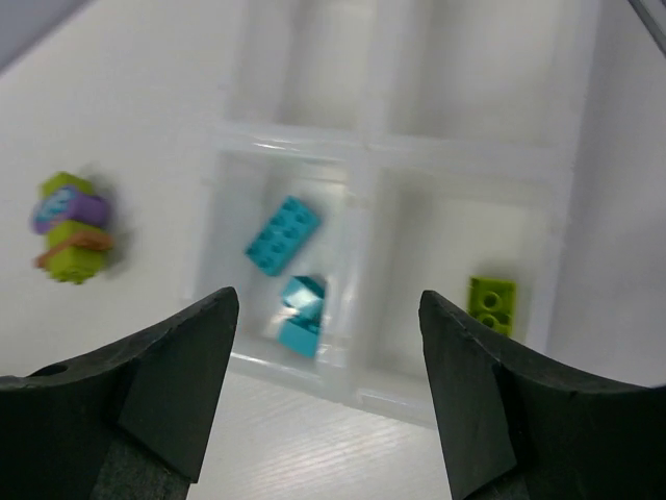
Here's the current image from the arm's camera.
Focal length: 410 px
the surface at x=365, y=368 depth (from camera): 0.31m
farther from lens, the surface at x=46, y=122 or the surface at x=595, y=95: the surface at x=46, y=122
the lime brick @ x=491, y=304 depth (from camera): 0.28m
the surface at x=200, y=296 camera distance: 0.30m
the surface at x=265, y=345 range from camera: 0.34m
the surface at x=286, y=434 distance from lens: 0.35m
